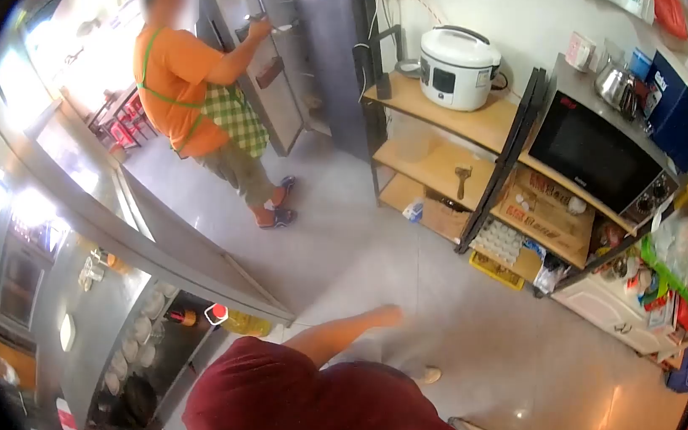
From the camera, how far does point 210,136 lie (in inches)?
36.59

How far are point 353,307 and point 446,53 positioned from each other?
126.2 cm

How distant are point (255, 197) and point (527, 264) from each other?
1.578 meters

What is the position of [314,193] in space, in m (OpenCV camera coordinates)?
(-0.200, -0.147, 1.752)

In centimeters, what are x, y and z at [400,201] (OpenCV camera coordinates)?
(34.1, -8.4, 153.1)

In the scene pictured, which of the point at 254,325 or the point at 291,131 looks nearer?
the point at 254,325

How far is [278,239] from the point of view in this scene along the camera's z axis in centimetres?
165.0

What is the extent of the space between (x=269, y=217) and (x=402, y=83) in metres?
1.142

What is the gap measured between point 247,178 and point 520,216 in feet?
4.237

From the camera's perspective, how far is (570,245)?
0.735 m

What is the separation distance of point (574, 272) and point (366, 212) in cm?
123.8

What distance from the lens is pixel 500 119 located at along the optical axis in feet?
2.500

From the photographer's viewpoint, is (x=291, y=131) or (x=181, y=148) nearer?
(x=181, y=148)

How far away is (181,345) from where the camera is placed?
138.3cm

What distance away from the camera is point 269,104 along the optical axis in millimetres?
1500

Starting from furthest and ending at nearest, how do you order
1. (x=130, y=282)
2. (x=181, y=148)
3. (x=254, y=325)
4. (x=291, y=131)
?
(x=291, y=131) > (x=254, y=325) > (x=181, y=148) > (x=130, y=282)

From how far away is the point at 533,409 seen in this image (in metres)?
0.948

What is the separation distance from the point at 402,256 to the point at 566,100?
120.7 cm

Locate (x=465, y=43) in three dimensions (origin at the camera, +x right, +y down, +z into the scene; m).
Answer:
(0.363, -0.529, 0.599)

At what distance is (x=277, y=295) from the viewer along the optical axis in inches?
58.75

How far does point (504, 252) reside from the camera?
121.4 centimetres

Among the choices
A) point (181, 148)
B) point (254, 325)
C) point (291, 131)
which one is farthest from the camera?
point (291, 131)
